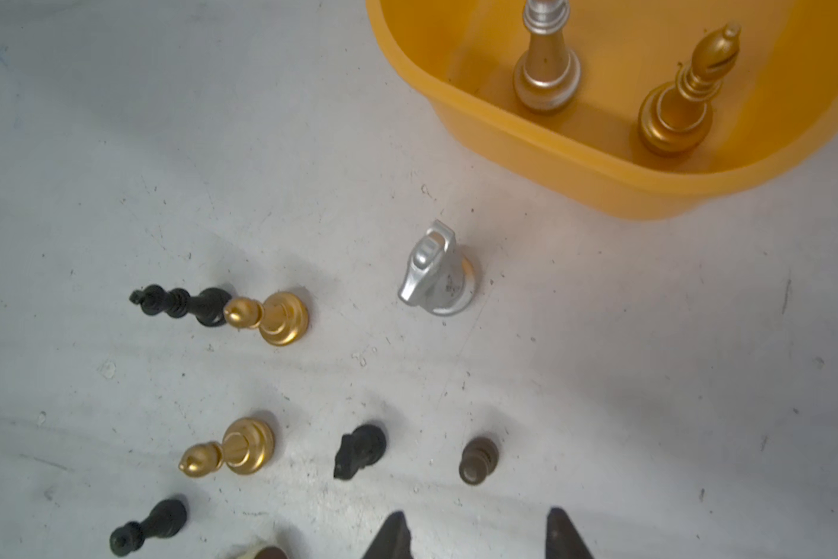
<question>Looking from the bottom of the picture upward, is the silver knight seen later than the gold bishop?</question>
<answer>No.</answer>
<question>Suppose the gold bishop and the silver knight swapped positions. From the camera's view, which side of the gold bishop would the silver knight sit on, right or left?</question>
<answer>Right.</answer>
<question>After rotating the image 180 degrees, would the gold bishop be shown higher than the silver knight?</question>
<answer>No.</answer>
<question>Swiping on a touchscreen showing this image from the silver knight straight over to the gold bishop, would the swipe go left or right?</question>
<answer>Right.</answer>
